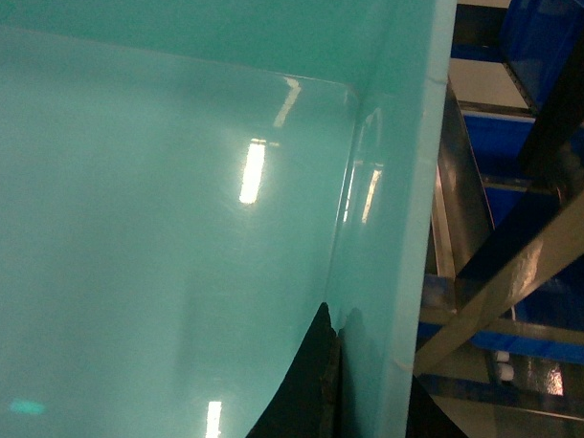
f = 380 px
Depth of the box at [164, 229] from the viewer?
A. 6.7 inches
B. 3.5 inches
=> A
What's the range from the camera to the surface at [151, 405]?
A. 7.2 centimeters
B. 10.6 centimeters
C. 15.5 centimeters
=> C
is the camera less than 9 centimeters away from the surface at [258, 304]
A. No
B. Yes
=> A
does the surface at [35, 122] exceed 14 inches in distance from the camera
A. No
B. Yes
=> A
